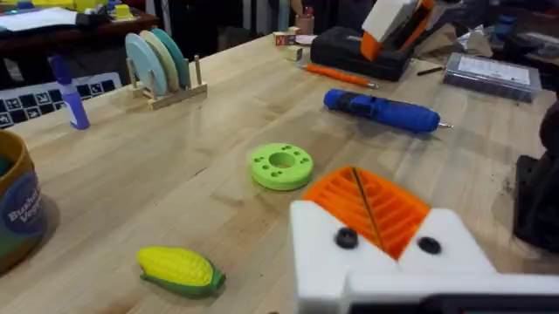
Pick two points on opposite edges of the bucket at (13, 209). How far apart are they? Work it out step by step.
True size ≈ 11.7 cm
Opposite edges: (24, 141), (24, 258)
Size in the image = 258 − 141 = 117 px
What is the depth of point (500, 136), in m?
0.578
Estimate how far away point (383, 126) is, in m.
0.585
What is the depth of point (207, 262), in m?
0.302
